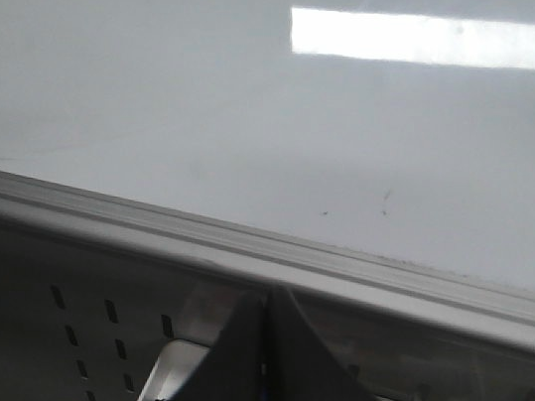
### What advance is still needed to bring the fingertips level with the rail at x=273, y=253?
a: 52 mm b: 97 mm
b

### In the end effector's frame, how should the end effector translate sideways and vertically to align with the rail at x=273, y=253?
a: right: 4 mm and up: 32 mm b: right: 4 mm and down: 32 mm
b

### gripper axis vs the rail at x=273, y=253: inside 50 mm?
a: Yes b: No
a

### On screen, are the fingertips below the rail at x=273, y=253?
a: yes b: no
a

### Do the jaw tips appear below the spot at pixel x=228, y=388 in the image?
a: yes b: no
b

